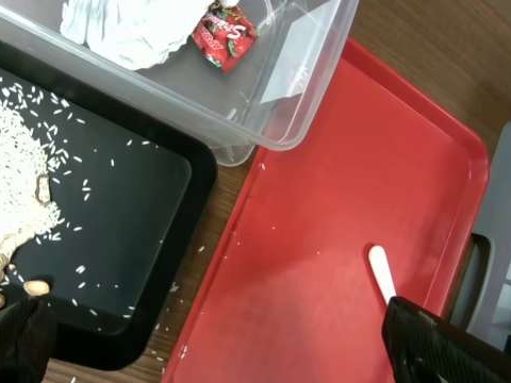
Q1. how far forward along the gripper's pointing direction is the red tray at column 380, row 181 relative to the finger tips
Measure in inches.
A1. 11.0 in

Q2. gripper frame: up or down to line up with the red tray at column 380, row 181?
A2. down

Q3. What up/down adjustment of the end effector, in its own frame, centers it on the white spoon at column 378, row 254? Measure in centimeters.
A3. 15.4 cm down

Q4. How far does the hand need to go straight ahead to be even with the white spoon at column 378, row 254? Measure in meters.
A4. 0.237 m

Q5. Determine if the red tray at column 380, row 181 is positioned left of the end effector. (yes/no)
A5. no

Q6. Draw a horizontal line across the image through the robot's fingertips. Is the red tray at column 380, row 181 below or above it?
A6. above

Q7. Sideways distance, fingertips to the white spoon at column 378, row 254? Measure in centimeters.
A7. 17.3 cm right

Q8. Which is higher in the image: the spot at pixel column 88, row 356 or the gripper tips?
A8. the gripper tips

